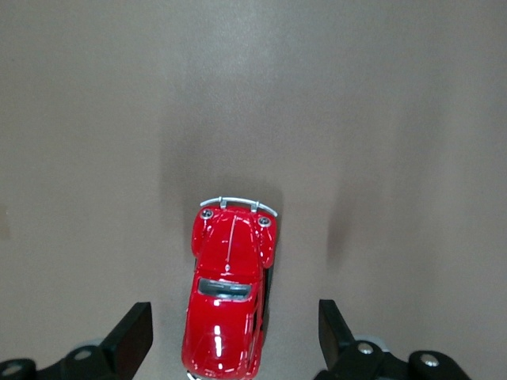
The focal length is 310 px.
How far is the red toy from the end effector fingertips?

4.2 centimeters

